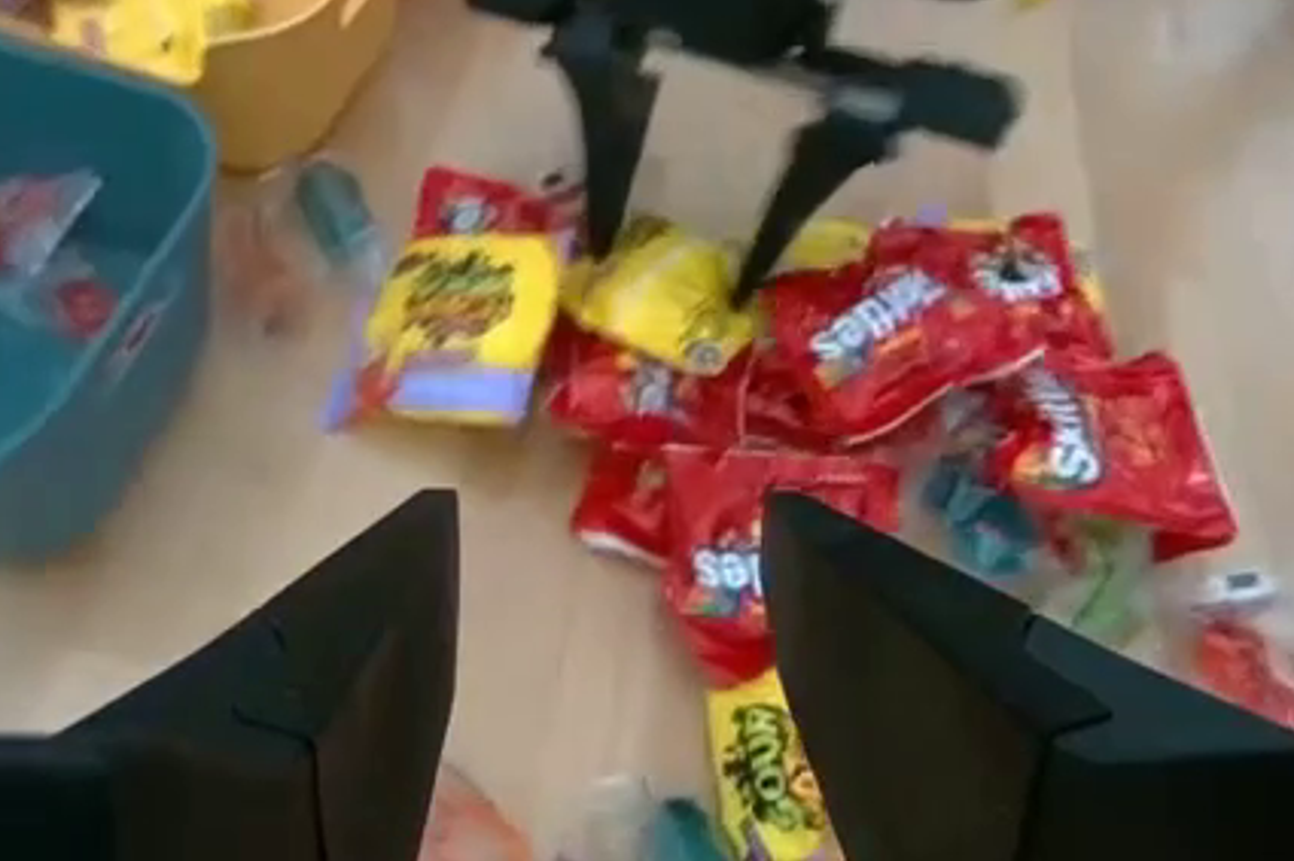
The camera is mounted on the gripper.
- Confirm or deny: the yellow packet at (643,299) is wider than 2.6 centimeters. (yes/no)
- Yes
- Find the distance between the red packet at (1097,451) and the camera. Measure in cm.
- Around 31.3 centimeters
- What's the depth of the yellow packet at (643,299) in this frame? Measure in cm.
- Around 33.5 centimeters
